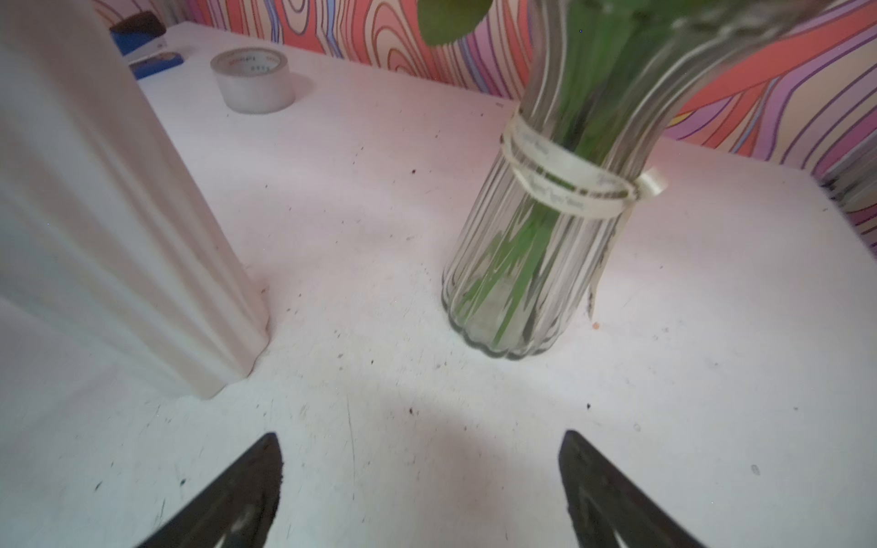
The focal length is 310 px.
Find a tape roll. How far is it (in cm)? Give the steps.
Location: (250, 80)
Edge pixels: (219, 88), (289, 72)
Span in pixels = √((289 − 219)² + (88 − 72)²) = 72 px
True span ≈ 9.4 cm
Depth = focal length × true span ÷ span in pixels = 310 × 9.4 ÷ 72 = 40.5 cm
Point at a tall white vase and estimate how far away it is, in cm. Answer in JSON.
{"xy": [118, 213], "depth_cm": 11.6}
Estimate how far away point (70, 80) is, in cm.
9.2
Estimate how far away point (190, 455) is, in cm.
19.1
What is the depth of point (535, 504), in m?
0.190
